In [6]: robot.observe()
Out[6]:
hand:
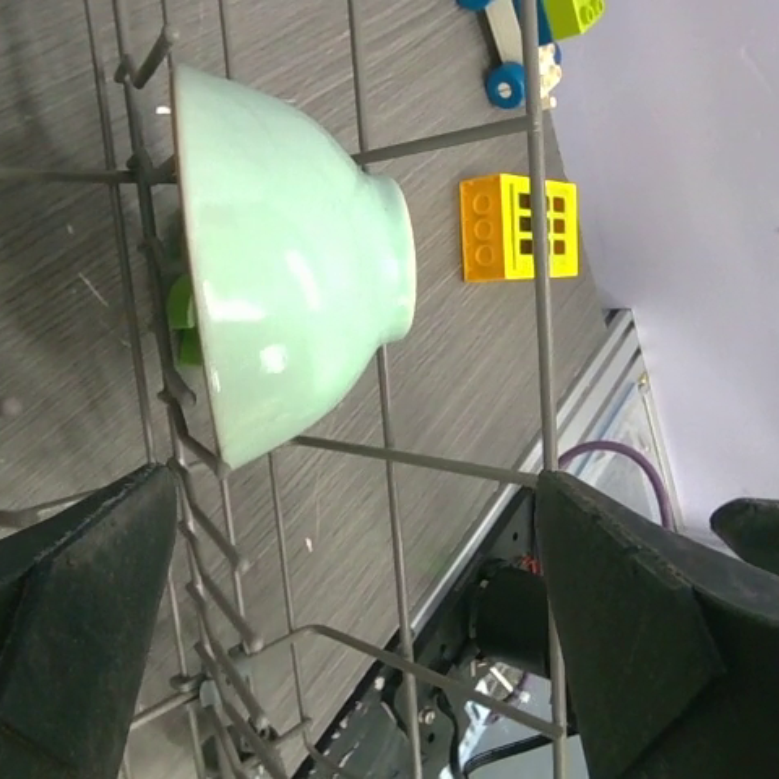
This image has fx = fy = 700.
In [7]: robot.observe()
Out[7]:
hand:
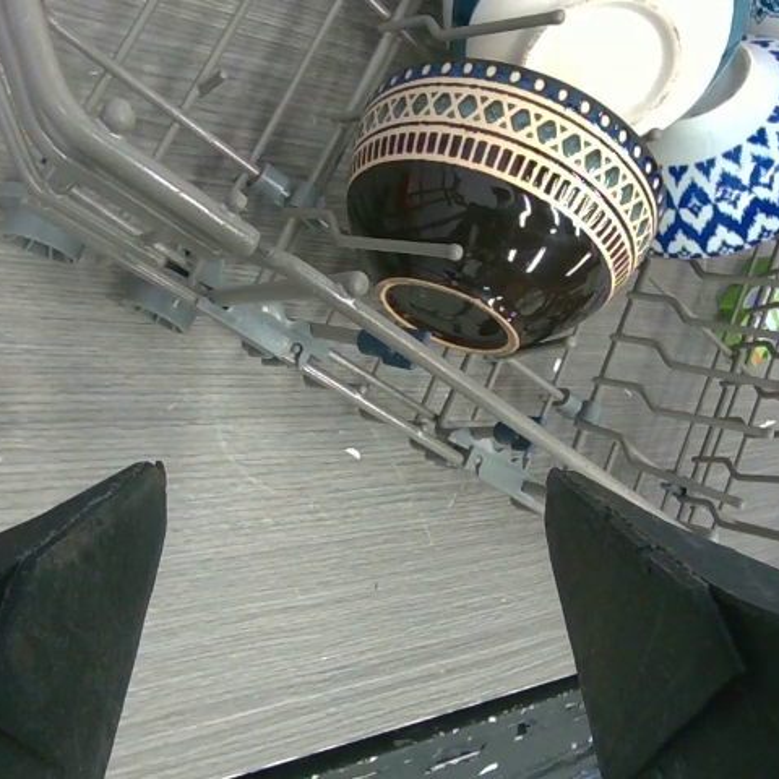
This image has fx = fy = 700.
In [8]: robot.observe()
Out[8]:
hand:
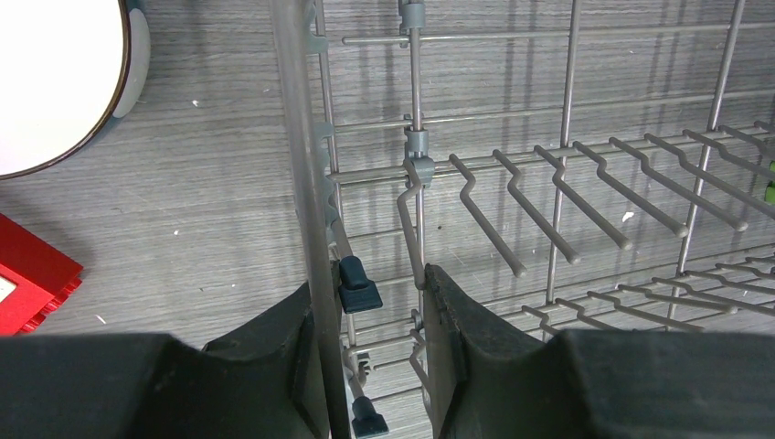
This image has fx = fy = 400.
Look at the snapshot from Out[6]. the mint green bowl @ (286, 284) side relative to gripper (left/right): left
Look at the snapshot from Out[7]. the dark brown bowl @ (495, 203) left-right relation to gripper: right
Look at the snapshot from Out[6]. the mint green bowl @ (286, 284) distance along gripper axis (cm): 5
